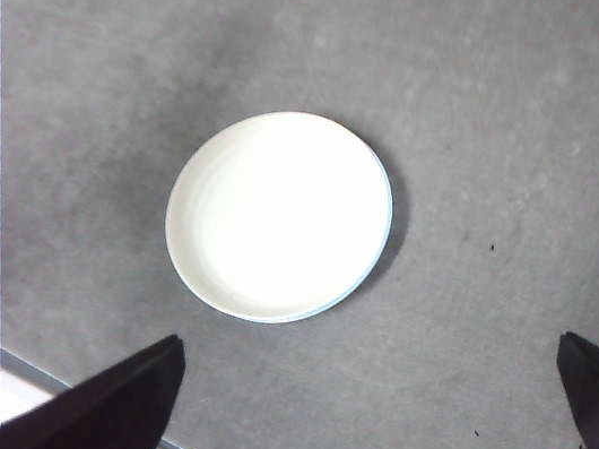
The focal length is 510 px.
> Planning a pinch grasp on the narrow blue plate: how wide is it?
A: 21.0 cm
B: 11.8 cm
A
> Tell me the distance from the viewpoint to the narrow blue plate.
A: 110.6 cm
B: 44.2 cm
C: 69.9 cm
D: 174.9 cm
B
